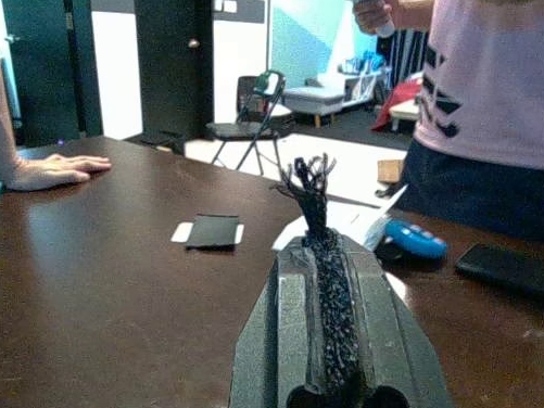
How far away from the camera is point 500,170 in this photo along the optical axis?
59.8 centimetres

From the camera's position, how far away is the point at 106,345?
13.31 inches

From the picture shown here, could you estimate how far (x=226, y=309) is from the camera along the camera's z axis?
38.7cm

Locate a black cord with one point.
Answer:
[311,182]

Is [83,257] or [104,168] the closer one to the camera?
[83,257]

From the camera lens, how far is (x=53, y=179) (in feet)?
2.186

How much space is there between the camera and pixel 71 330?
1.160 feet

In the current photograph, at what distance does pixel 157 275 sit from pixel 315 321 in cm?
38.8

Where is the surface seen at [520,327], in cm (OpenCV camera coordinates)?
(21.4, 10.6, 37.5)

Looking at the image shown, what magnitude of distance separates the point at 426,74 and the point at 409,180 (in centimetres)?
17.5

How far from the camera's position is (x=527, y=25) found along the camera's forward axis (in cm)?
53.1

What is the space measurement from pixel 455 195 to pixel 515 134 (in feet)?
0.397

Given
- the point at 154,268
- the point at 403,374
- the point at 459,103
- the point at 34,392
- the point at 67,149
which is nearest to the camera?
the point at 403,374

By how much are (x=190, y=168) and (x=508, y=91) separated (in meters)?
0.505

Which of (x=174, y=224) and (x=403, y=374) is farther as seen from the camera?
(x=174, y=224)

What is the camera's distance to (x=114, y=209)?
0.592 m

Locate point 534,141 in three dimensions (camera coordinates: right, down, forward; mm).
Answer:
(344, -82, 565)

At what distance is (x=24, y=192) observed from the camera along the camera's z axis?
0.650 metres
